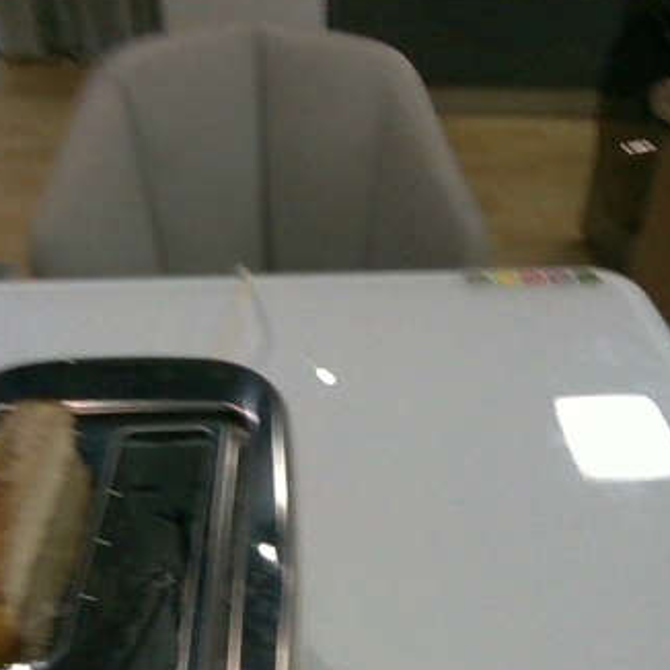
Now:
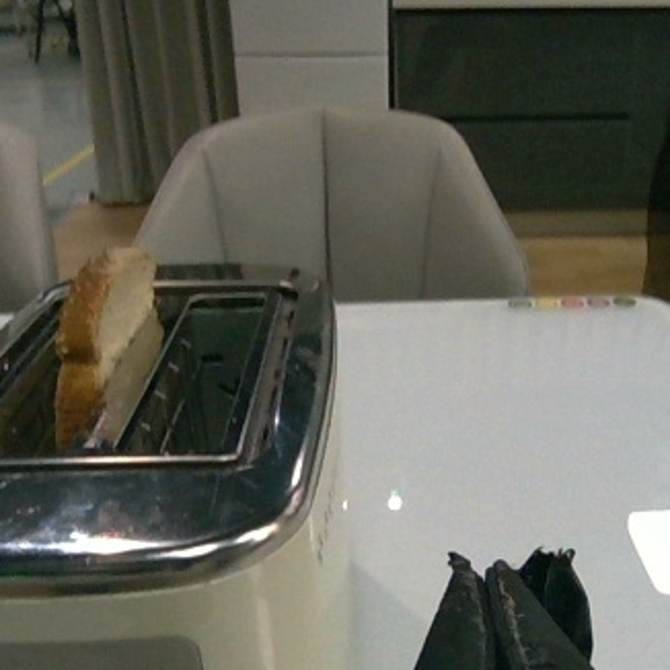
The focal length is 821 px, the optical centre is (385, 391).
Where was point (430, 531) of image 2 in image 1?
[387, 599]
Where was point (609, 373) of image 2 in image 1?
[572, 378]
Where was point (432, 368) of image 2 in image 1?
[384, 371]
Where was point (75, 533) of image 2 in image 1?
out of view
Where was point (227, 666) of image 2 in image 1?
out of view
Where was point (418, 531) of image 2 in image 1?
[373, 599]
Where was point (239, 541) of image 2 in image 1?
out of view
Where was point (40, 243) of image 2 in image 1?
out of view
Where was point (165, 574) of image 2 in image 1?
out of view
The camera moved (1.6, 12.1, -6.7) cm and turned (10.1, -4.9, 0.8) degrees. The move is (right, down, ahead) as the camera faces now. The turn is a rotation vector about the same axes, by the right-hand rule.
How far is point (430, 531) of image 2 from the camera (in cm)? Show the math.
In image 1: (387, 599)
Lens distortion: small
With the camera's turn undone = (387, 599) rotated by (-10.1, 4.9, -0.8) degrees = (464, 763)
Shift in y = 763 - 531 = 232 px
Pixels from centre = 763 - 391 = 372 px
Depth = (focal length * move down - pixels from centre * move ahead) / shift = (821 * 12.1 - 372 * (-6.7)) / 232 = (9934.1 - (-2492.4)) / 232 = 12426.5 / 232 = 53.6 cm
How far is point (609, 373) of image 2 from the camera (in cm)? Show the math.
In image 1: (572, 378)
Lens distortion: small
With the camera's turn undone = (572, 378) rotated by (-10.1, 4.9, -0.8) degrees = (651, 522)
Shift in y = 522 - 373 = 149 px
Pixels from centre = 522 - 391 = 131 px
Depth = (focal length * move down - pixels from centre * move ahead) / shift = (821 * 12.1 - 131 * (-6.7)) / 149 = (9934.1 - (-877.7)) / 149 = 10811.8 / 149 = 72.6 cm
